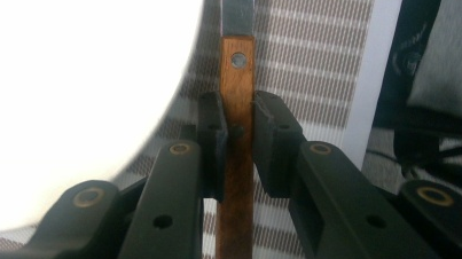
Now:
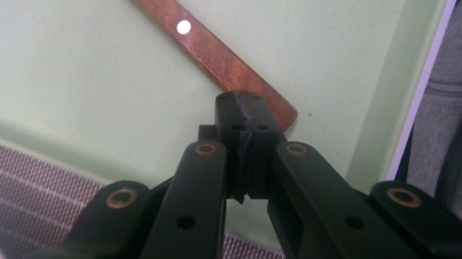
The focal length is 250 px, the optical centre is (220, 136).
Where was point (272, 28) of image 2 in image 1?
out of view
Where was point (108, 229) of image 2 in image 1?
on the gripper
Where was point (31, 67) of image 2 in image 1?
out of view
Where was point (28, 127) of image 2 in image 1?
out of view
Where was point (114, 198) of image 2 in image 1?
on the gripper
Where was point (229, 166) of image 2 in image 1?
on the gripper
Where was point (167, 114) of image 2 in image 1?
out of view
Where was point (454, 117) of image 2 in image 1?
out of view
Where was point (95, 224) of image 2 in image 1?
on the gripper
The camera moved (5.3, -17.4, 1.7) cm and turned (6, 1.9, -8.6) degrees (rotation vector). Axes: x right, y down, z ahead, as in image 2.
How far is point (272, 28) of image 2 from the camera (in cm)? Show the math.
Same point in image 1: out of view, so can't triangulate
Depth ~ 11.4 cm
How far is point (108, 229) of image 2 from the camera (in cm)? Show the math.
Same point in image 1: it moves with the camera, so can't triangulate
Depth ~ 5.3 cm
